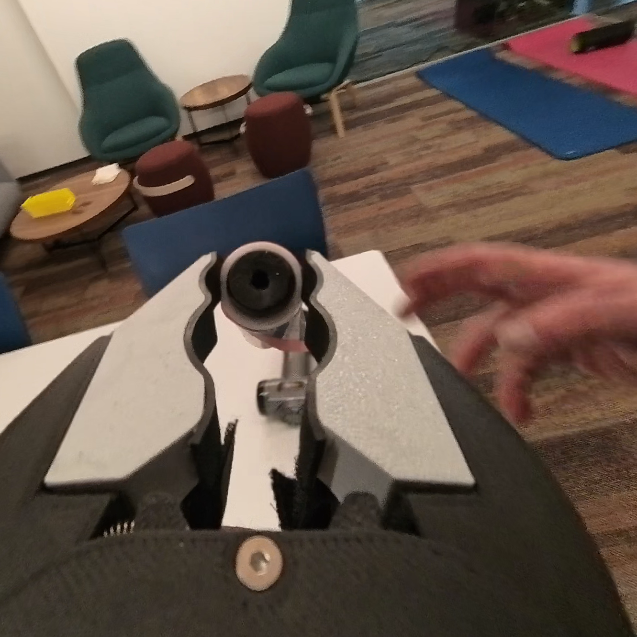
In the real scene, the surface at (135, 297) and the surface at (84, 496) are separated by 2.2 m, point to point.
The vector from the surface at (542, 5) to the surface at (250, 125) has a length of 3.1 m.
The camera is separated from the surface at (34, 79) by 2.9 m.
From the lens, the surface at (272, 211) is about 0.9 m away.
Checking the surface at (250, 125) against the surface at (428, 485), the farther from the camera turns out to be the surface at (250, 125).
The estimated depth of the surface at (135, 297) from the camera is 2.0 m.
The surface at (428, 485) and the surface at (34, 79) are 4.4 m apart.
